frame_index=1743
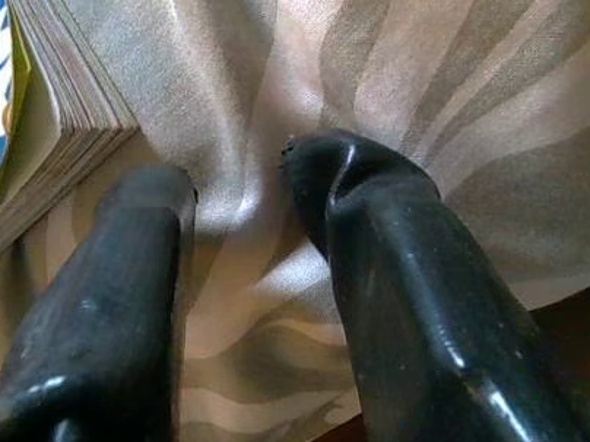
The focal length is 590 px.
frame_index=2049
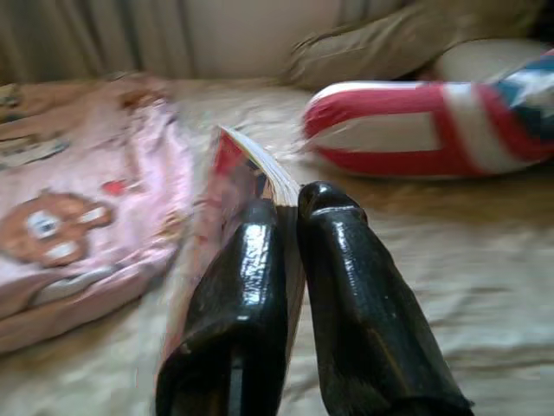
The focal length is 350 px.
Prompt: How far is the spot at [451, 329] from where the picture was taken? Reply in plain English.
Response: The depth is 490 mm.

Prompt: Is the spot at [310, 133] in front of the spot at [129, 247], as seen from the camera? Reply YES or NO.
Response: NO

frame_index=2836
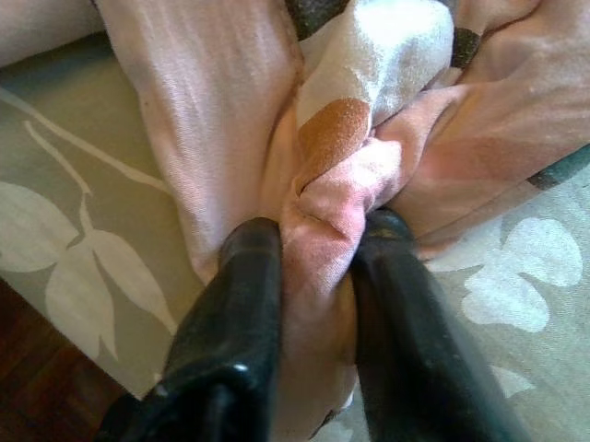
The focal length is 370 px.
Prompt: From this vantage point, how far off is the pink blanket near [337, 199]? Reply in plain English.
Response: 72 mm or so.

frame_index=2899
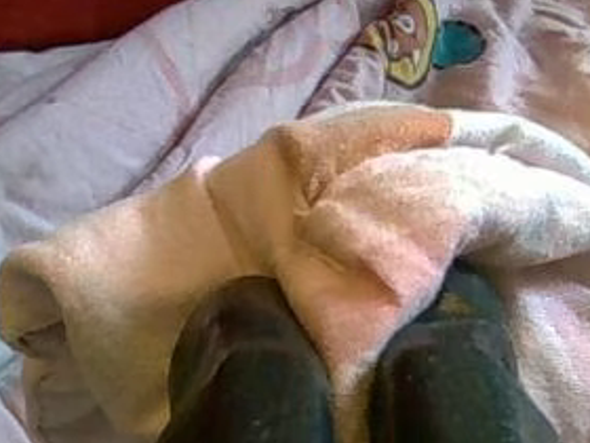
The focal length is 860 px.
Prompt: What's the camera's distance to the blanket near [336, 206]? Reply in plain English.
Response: 92 mm from the camera.

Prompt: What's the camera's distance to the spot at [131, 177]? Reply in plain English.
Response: Maybe 382 mm.

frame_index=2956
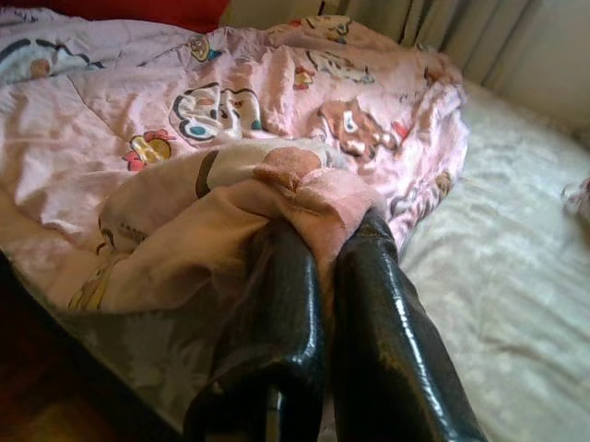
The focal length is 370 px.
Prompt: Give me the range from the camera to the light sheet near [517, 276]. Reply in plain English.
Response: The depth is 623 mm.

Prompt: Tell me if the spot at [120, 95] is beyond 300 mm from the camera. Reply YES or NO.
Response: YES

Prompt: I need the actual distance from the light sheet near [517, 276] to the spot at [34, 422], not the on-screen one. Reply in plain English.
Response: Estimated: 984 mm.

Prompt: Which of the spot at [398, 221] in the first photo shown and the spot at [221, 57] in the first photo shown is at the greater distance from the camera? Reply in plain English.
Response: That would be the spot at [221, 57] in the first photo shown.

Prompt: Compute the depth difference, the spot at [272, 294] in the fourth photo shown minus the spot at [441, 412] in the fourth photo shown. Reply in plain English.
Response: About 22 mm.

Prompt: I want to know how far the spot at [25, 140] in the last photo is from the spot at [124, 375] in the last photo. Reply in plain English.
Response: Looks like 336 mm.

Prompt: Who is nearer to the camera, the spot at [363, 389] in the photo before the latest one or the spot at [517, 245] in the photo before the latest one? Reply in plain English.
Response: Looks like the spot at [363, 389] in the photo before the latest one.

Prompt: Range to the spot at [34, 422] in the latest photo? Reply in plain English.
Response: Close to 762 mm.

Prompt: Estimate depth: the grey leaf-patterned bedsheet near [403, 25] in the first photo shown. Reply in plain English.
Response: Around 92 mm.

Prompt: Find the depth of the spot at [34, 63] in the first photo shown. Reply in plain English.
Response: It's about 99 mm away.

